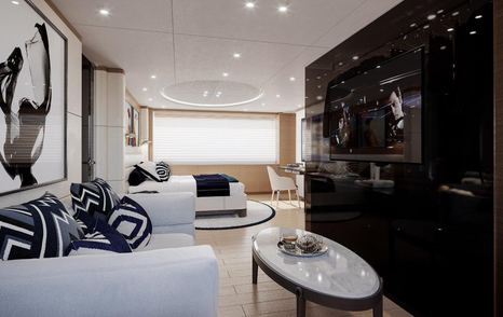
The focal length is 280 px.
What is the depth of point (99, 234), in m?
1.312
